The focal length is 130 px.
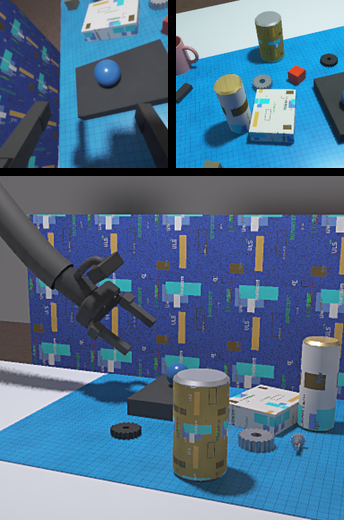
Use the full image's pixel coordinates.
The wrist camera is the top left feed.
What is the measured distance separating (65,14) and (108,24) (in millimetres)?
205

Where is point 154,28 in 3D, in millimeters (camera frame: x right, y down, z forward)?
(139, -109, 247)

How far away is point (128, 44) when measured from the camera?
0.259m

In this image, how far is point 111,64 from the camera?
0.179 m

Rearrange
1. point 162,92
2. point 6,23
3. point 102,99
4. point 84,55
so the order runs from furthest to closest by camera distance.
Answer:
point 6,23, point 84,55, point 102,99, point 162,92

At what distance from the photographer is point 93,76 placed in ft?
0.747

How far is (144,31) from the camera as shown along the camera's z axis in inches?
10.05

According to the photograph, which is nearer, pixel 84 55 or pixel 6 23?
pixel 84 55

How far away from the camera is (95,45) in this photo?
297 mm

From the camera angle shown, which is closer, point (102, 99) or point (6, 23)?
point (102, 99)

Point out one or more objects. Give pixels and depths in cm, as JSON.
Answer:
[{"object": "box", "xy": [134, 84], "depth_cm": 19.0}, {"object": "ball", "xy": [107, 72], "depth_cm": 17.6}]

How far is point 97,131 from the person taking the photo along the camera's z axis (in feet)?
0.698

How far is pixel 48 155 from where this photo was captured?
1.847 ft

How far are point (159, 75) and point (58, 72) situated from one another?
690 millimetres

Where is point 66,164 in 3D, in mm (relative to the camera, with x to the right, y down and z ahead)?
(-27, 129, 213)

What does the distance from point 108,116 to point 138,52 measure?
0.386ft

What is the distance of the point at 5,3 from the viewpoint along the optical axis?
0.574 m

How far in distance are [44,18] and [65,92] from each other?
7.658 feet
